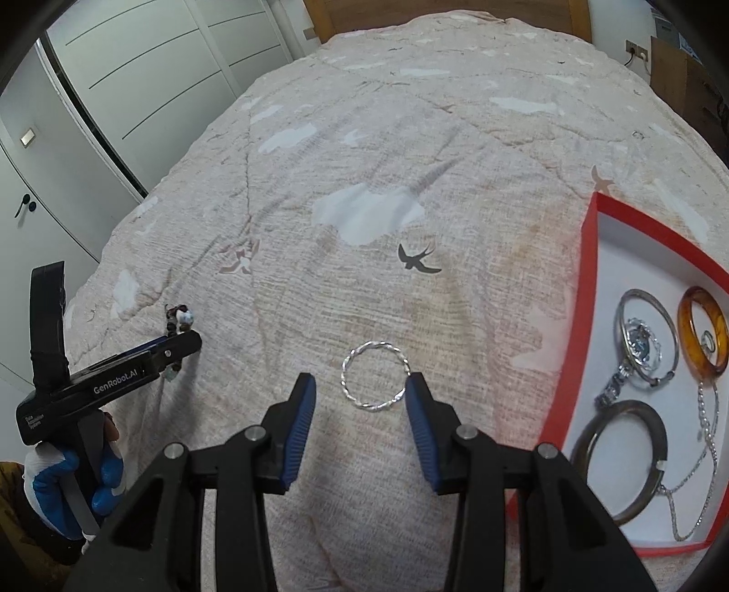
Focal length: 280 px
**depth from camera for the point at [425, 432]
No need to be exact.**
83mm

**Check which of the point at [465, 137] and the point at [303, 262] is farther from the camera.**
the point at [465, 137]

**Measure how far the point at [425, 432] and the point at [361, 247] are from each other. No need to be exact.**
146mm

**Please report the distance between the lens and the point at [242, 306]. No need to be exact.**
209mm

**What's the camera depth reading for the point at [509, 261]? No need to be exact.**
160mm

